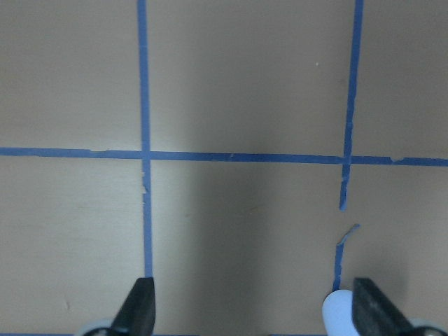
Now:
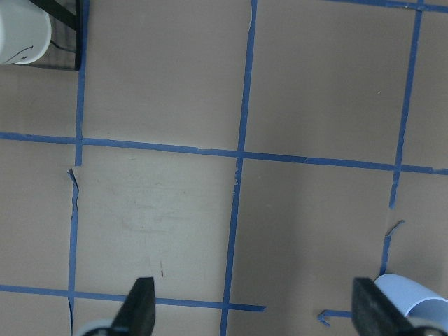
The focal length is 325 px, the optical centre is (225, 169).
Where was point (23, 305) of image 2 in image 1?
out of view
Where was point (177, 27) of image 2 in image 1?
out of view
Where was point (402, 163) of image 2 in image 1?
[353, 154]
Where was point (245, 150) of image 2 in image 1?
[151, 149]
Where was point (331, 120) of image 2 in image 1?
[259, 104]
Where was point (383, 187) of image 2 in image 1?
[331, 185]
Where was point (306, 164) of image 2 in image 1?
[231, 163]
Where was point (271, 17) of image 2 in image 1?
out of view
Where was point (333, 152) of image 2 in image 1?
[264, 145]
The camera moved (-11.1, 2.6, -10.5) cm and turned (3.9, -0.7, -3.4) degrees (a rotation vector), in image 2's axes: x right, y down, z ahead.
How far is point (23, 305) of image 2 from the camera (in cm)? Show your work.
In image 1: out of view, so can't triangulate
Depth by eye ≈ 50.6 cm
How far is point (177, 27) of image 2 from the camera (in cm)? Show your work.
In image 1: out of view, so can't triangulate
Depth by eye ≈ 47.1 cm
